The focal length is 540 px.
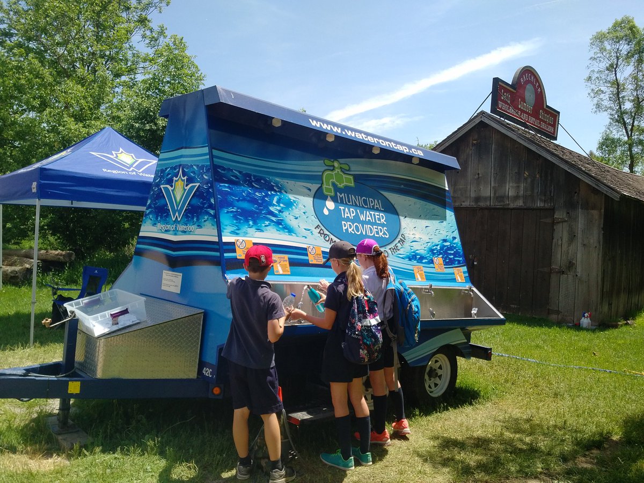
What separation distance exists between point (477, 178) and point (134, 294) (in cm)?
1074

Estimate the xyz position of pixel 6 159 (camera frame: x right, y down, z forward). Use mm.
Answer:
(-11282, -2948, 19469)

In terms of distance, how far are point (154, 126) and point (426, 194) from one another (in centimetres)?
1171

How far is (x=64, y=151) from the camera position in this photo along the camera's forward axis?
349 inches

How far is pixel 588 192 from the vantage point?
12.1 metres

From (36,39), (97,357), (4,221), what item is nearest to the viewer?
(97,357)

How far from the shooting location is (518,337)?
1029 centimetres

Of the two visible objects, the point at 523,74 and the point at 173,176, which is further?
the point at 523,74

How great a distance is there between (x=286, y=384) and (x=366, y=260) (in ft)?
4.68

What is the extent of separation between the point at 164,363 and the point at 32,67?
2118cm

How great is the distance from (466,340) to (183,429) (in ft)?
10.9

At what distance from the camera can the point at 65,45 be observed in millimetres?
24891

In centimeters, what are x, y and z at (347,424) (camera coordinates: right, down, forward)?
(20, 145, 433)

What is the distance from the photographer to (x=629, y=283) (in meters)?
13.5

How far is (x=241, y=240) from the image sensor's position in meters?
4.55

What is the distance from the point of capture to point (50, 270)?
15445mm

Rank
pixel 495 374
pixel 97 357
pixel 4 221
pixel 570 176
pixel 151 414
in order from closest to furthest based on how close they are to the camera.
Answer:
pixel 97 357 < pixel 151 414 < pixel 495 374 < pixel 570 176 < pixel 4 221

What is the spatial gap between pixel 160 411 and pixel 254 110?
2.99 meters

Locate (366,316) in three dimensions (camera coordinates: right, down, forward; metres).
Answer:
(0.35, 0.59, 4.27)

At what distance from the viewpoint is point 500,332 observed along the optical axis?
10773 millimetres

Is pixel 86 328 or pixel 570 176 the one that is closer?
pixel 86 328

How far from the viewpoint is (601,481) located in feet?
14.2
